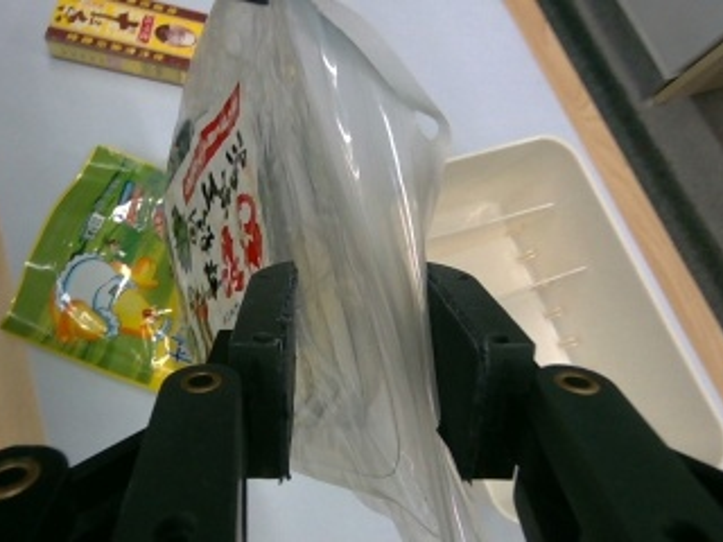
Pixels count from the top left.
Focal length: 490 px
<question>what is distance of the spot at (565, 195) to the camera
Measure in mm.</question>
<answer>Around 365 mm.</answer>
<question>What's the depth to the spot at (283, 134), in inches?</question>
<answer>Somewhere near 5.3 in.</answer>
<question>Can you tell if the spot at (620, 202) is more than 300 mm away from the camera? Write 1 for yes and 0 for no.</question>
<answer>1</answer>
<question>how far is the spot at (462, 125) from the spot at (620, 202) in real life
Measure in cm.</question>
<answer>My estimate is 17.5 cm.</answer>
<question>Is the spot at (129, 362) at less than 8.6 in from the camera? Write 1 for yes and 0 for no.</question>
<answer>0</answer>
